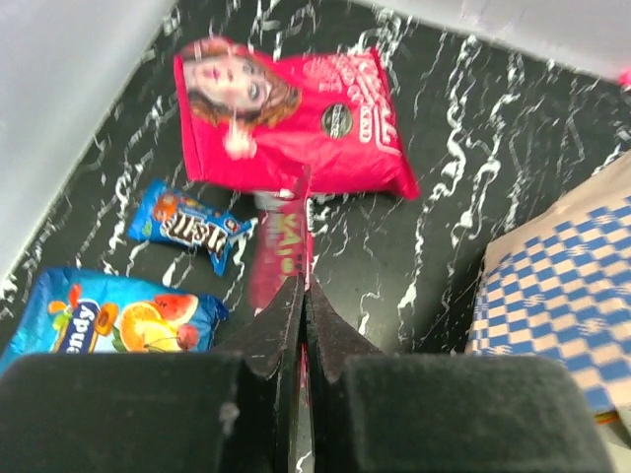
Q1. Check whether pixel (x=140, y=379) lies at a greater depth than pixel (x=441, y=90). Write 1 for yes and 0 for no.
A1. 0

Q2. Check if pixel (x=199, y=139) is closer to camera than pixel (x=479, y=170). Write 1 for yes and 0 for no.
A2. 1

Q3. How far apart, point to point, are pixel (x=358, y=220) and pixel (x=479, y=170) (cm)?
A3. 15.4 cm

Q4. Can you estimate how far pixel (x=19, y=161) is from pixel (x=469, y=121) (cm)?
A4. 49.1 cm

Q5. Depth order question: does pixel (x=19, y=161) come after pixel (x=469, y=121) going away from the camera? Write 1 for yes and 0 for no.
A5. 0

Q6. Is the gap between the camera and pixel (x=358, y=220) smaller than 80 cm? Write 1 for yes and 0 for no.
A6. 1

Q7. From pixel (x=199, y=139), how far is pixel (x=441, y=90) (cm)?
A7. 31.4 cm

